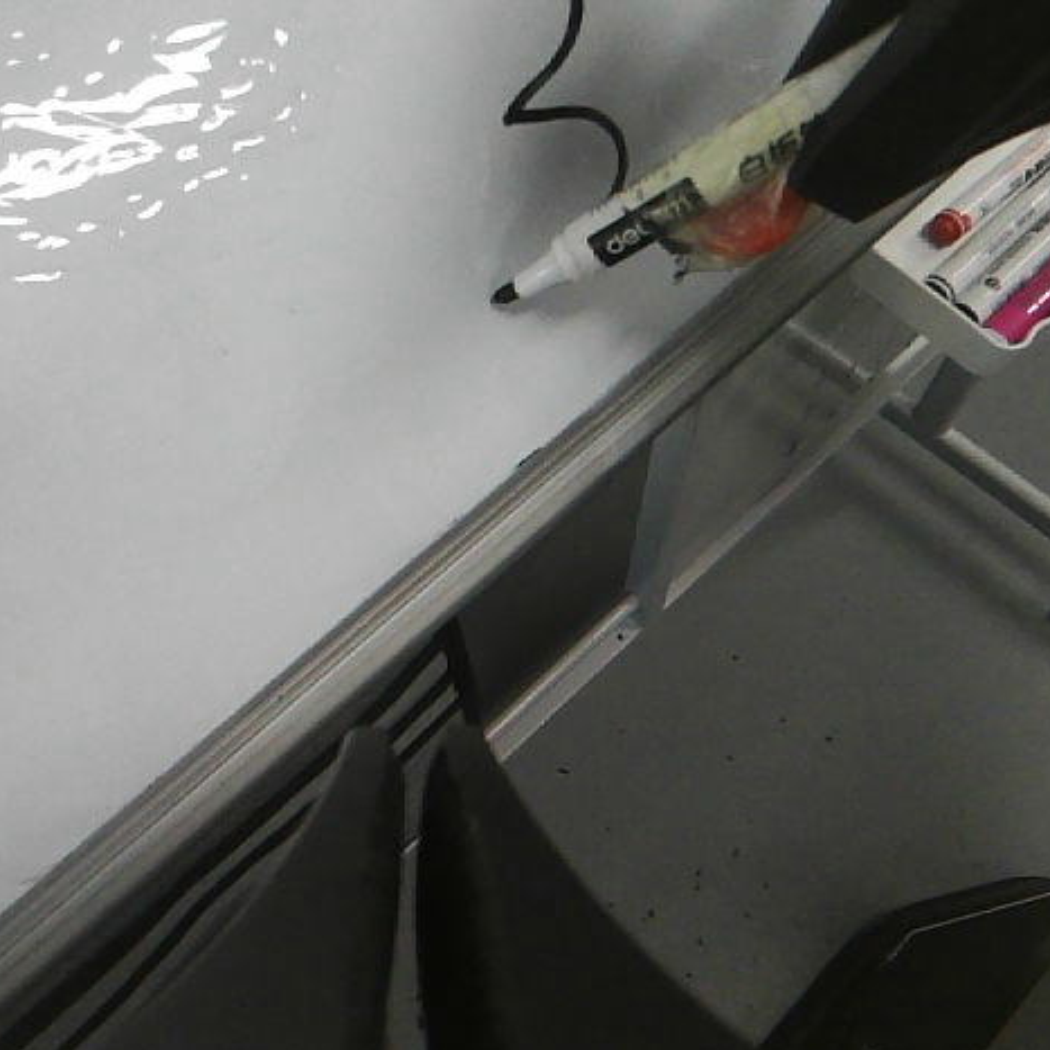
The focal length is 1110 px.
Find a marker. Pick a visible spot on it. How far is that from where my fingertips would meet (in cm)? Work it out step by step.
Where the fingertips would meet: pixel (409, 809), depth ~ 11.6 cm
Marker: pixel (749, 147), depth ~ 23.2 cm
Forward = object depth - fingertip depth = 23.2 - 11.6 = 11.6 cm
Right of the fingertips ~ 7.1 cm
Down from the fingertips ~ -10.5 cm
Distance = sqrt(forward**2 + right**2 + down**2) = sqrt(11.6**2 + 7.1**2 + (-10.5)**2) = 17.2 cm
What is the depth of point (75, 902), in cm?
26.8
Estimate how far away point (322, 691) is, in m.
0.285
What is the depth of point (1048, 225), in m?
0.498
